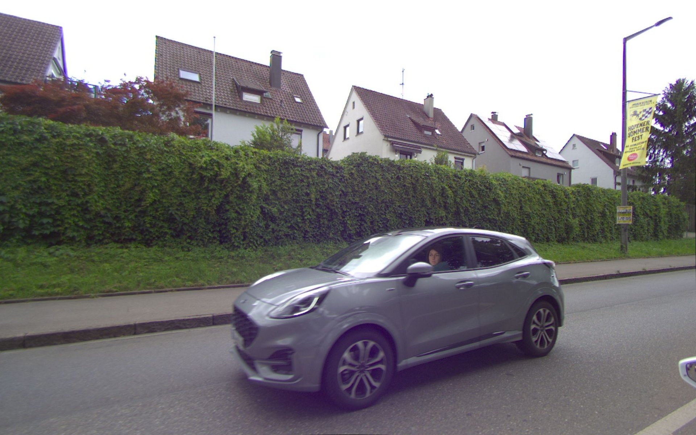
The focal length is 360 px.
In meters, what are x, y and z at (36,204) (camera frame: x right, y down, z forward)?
(-7.32, -0.34, 8.31)

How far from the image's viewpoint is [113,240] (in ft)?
29.9

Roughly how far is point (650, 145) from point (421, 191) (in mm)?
34703

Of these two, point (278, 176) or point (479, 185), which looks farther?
point (479, 185)

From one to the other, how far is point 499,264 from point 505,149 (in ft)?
111

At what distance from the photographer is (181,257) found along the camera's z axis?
29.4 ft

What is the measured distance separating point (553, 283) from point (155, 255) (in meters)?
8.62

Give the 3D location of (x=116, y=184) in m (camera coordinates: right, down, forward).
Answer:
(-6.03, -0.88, 9.18)

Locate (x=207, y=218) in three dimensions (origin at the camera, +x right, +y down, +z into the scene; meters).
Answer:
(-3.97, -0.04, 9.90)

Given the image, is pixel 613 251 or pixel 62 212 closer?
pixel 62 212

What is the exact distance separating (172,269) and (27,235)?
3500 millimetres

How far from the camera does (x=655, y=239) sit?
23.0 meters

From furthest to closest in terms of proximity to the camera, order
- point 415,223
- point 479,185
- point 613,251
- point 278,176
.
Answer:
point 613,251
point 479,185
point 415,223
point 278,176

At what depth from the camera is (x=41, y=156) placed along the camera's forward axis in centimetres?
844

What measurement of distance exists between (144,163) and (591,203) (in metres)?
21.7

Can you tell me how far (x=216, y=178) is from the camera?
999cm

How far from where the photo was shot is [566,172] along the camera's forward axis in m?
39.2

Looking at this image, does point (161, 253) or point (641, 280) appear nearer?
point (161, 253)

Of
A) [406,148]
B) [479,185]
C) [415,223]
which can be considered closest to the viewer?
[415,223]

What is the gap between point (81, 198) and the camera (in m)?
8.72

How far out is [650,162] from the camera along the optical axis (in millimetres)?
34956

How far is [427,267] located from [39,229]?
934cm

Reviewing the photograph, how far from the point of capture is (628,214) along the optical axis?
18225mm
